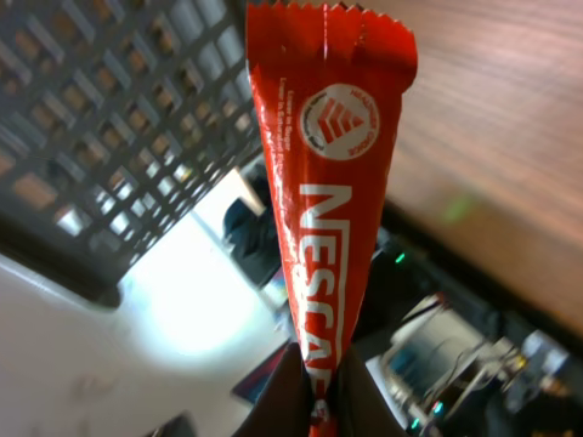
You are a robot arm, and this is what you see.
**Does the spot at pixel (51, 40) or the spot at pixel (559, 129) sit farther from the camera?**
the spot at pixel (51, 40)

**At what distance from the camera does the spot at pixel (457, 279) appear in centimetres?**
33.7 centimetres

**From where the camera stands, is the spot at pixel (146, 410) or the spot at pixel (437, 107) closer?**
the spot at pixel (437, 107)

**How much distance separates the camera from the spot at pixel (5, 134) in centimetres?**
25.2 centimetres

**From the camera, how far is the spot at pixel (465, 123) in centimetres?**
22.6 centimetres

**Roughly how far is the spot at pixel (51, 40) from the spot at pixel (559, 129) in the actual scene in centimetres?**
28.4 centimetres

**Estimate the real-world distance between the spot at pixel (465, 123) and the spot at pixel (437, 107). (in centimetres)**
2.2 centimetres

